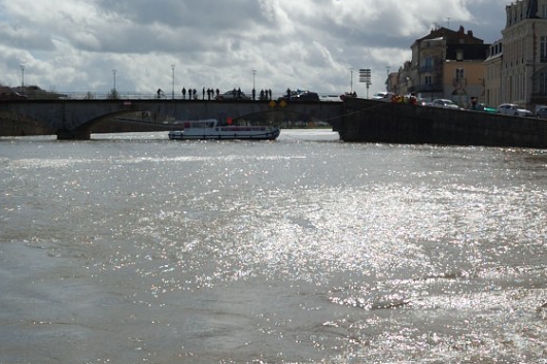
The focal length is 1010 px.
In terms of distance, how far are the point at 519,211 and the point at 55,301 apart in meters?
14.8

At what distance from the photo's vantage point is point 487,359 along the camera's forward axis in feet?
35.2

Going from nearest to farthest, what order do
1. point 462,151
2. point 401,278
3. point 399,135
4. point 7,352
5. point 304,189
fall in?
point 7,352 < point 401,278 < point 304,189 < point 462,151 < point 399,135

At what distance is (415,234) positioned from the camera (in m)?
21.4

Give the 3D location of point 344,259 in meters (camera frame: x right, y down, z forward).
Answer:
(1.28, 1.39, 18.10)

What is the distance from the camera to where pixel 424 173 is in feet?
131

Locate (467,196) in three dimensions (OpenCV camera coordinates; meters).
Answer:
(5.86, 0.44, 30.20)

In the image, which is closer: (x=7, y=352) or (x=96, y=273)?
(x=7, y=352)

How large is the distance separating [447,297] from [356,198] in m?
16.0

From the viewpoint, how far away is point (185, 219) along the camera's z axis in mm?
24834

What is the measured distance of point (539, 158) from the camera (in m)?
49.6

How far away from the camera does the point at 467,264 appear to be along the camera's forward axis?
56.7ft

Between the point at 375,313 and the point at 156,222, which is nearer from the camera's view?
the point at 375,313

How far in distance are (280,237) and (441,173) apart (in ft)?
65.0

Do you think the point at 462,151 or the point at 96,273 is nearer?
the point at 96,273

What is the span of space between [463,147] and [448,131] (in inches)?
186

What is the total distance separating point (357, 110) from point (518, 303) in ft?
212

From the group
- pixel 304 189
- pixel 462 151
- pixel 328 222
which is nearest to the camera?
pixel 328 222

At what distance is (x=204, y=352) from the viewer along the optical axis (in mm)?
11334

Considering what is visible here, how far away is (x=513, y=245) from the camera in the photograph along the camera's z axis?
64.1ft

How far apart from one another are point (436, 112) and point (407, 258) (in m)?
51.8

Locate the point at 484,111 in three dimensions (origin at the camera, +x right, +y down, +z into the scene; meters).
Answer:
(14.12, -4.68, 66.70)

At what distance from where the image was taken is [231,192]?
32933mm
